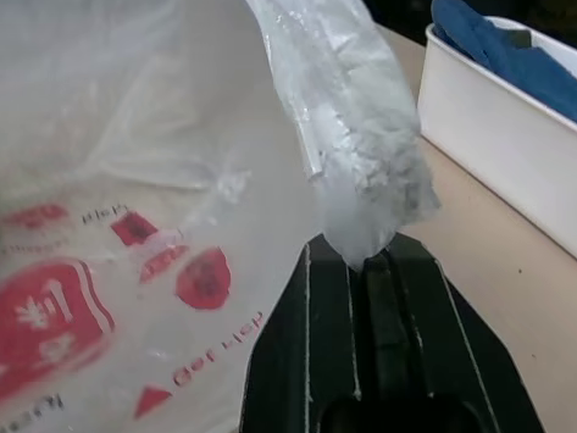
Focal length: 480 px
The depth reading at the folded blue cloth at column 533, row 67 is 34.6 centimetres.
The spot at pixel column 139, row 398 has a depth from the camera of 21.3 centimetres.
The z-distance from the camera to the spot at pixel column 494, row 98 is 34.5 centimetres.
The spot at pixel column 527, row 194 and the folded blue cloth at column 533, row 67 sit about 9.4 centimetres from each other.
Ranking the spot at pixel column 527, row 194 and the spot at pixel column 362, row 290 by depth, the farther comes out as the spot at pixel column 527, row 194.
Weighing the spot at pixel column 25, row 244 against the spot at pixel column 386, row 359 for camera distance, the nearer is the spot at pixel column 386, row 359.
